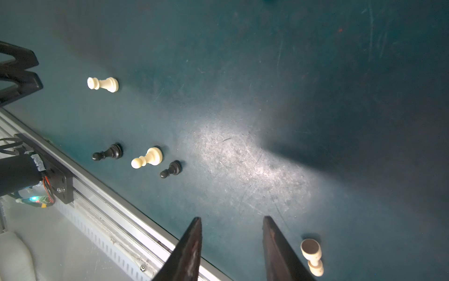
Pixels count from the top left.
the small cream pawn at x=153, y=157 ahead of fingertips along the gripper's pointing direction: 4.0 inches.
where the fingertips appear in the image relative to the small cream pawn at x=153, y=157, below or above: Below.
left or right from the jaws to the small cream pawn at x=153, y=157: Left.
